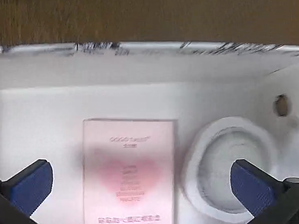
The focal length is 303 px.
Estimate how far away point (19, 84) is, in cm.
20.5
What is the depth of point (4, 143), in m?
0.207
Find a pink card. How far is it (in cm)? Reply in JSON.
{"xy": [129, 176], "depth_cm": 22.2}
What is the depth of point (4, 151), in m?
0.206
